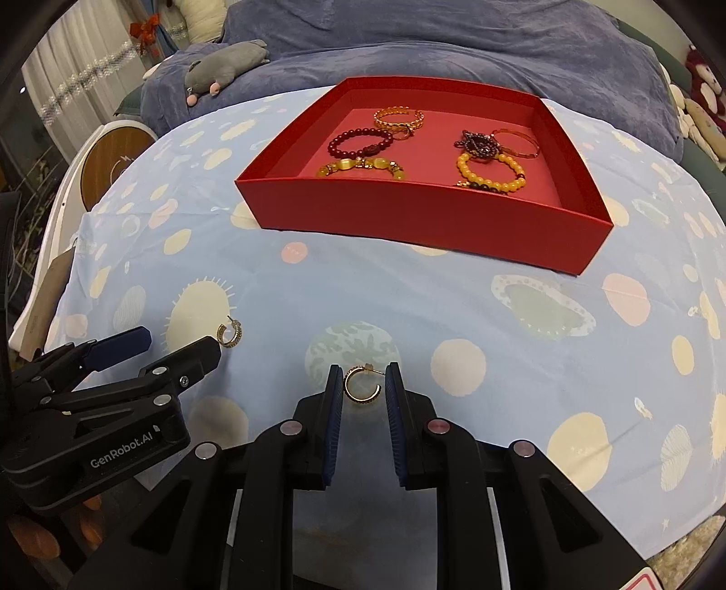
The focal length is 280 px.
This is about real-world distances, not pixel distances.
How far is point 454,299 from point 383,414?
0.075 m

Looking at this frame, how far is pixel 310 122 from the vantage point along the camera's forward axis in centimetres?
23.0

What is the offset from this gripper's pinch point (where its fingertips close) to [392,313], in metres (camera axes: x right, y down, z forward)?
(0.014, -0.032, 0.028)

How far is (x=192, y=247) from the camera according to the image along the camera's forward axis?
0.698 ft

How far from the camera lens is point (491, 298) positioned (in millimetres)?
153

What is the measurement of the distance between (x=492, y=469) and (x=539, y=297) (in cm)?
12.0

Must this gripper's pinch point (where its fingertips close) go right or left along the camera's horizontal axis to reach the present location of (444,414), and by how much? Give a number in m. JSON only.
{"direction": "right", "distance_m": 0.038}

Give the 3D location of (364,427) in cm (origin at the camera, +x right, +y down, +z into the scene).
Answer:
(0.0, 5.9, 12.8)

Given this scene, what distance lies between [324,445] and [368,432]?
58 mm

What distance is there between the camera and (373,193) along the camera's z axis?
148 millimetres

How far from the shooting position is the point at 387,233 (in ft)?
0.574

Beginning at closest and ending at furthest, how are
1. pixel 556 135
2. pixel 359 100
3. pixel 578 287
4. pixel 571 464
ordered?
1. pixel 571 464
2. pixel 578 287
3. pixel 556 135
4. pixel 359 100

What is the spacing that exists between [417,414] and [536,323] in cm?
10.0

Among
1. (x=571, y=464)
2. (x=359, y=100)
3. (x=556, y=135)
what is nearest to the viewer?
(x=571, y=464)

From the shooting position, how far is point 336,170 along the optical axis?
0.230 m

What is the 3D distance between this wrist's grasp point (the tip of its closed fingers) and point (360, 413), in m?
0.017

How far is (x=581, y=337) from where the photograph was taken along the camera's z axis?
13.1 centimetres

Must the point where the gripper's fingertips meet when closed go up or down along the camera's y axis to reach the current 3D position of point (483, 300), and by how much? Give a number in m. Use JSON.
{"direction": "up", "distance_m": 0.040}

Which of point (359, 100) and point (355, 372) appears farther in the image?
point (359, 100)

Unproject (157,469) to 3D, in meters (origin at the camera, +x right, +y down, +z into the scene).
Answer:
(-0.132, 0.104, 0.120)

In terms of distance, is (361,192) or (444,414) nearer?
(444,414)

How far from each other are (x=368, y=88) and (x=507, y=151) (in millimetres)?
190

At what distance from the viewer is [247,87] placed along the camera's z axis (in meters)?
0.729

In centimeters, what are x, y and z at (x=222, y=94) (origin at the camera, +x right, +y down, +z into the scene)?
(-54.5, -81.0, 75.0)

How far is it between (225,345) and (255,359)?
24mm

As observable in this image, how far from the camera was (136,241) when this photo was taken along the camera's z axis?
0.242m

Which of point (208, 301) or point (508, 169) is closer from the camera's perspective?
point (208, 301)
